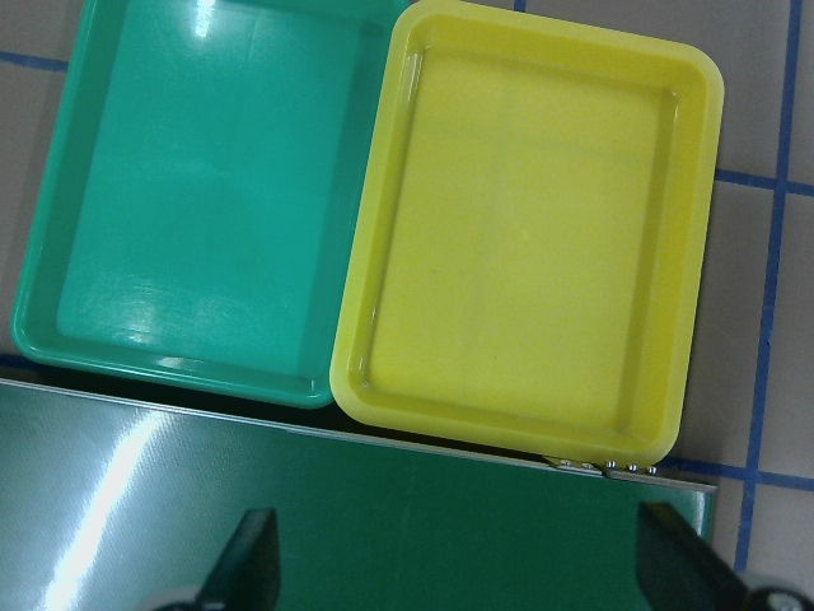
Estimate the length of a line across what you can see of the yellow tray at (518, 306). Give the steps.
True size ≈ 25.9 cm
Opposite edges: (362, 203), (701, 261)
Size in the image = √((701 − 362)² + (261 − 203)²) = 344 px
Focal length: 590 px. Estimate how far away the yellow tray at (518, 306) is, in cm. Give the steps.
Depth = focal length × true size / size in the image = 590 × 25.9 / 344 = 44.4 cm
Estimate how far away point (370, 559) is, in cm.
38.6
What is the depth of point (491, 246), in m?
0.47
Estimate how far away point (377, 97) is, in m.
0.48
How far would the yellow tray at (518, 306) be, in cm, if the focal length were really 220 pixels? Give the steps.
Depth = focal length × true size / size in the image = 220 × 25.9 / 344 = 16.6 cm
